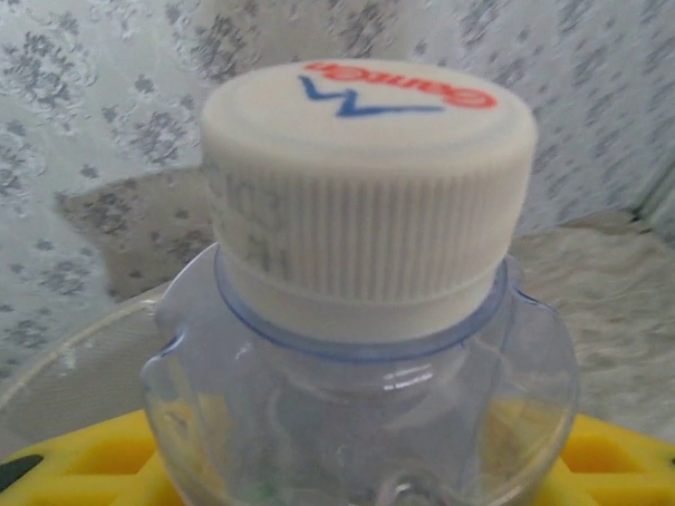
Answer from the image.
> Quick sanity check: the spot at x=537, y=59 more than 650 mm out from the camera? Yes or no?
No
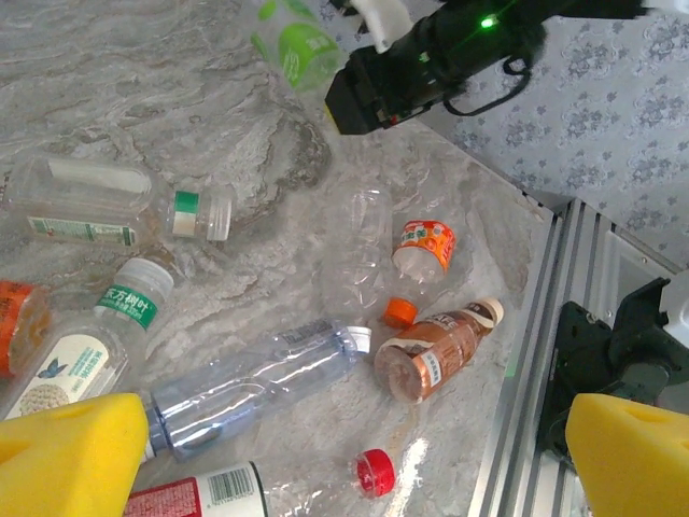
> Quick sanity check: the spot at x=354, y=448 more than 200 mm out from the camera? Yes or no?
Yes
